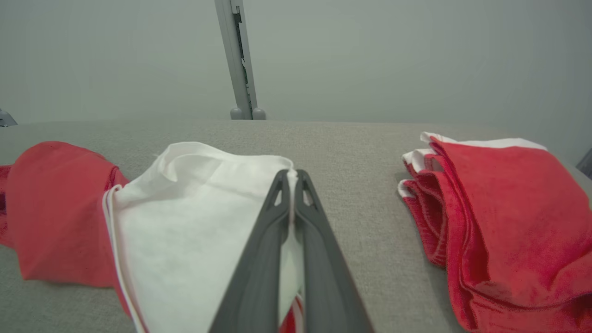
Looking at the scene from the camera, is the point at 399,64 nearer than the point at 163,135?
No

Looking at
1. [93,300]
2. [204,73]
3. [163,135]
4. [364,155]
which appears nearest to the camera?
[93,300]

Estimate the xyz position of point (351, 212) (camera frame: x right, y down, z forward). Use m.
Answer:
(0.053, 0.045, 0.206)

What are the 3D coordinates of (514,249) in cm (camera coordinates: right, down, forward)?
(14.2, 5.5, 13.8)

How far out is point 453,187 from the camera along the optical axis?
15.7cm

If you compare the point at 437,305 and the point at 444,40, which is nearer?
the point at 437,305

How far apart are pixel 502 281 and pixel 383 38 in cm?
53.5

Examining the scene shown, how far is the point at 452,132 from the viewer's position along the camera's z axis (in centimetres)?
33.0

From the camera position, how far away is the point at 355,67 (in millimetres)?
561

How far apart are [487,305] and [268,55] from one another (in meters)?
0.600

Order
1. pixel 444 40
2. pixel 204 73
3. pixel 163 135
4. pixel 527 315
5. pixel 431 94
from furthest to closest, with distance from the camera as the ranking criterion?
1. pixel 204 73
2. pixel 431 94
3. pixel 444 40
4. pixel 163 135
5. pixel 527 315

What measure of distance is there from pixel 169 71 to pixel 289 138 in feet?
1.701

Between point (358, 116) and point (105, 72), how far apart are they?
0.761 metres

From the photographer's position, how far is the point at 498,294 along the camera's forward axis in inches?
4.88

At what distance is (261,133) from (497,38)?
568 mm

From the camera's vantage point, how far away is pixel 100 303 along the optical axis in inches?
6.05

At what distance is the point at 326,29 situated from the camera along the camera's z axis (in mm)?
518

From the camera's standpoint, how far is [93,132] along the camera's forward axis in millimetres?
361

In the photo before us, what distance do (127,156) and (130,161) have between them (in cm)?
1.9

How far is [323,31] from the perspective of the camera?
0.521 meters

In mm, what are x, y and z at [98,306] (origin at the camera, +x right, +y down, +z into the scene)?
(-139, 102, 152)

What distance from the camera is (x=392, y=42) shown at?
1.689ft
